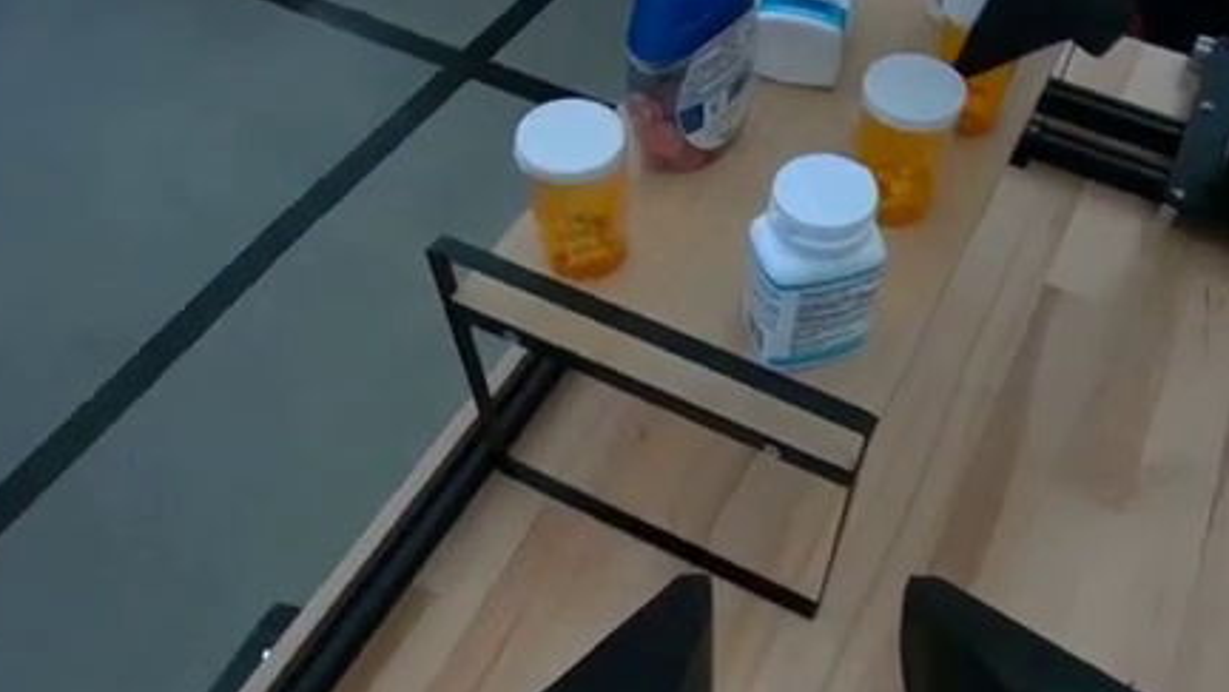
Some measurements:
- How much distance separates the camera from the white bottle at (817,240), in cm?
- The white bottle at (817,240) sits about 33.6 cm away.
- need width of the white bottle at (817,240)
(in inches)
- About 1.9 in.
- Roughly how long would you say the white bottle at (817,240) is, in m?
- Somewhere around 0.086 m.
